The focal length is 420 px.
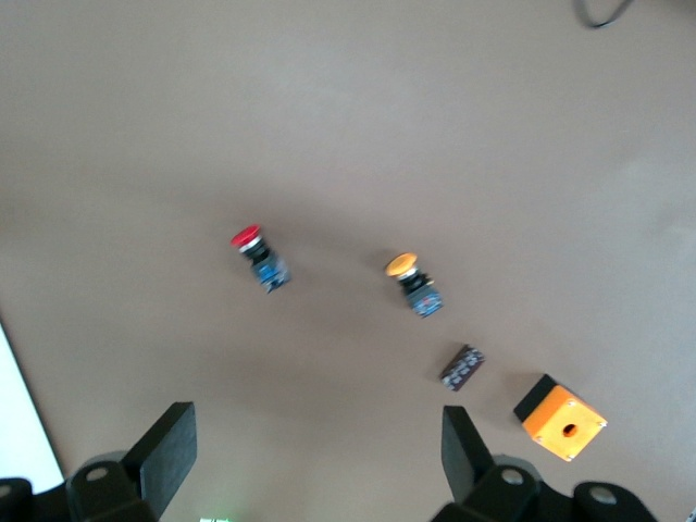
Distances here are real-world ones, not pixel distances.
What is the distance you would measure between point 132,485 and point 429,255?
47.0 centimetres

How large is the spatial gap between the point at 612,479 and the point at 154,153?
0.823m

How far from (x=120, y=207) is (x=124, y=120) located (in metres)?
0.101

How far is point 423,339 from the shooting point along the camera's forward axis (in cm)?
57.9

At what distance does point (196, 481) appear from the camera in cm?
61.5

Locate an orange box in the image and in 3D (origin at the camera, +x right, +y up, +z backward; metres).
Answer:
(559, 419), at (0.278, -0.209, -0.556)

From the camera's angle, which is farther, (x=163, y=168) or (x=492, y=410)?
(x=492, y=410)

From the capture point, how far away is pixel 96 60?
1.509 ft

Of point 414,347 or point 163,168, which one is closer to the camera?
point 163,168

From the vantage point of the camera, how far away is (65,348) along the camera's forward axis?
54.7 cm

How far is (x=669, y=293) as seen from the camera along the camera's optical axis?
58.4cm

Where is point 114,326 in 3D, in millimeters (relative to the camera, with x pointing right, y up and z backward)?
(-307, -83, -544)

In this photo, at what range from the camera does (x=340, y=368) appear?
58.2 centimetres

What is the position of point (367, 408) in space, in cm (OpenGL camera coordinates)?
(2.3, -20.9, -60.2)

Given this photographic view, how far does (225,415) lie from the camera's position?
0.589 metres

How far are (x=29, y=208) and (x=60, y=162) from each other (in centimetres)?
6.9

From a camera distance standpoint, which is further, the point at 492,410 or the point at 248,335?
the point at 492,410

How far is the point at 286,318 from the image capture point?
55.7cm
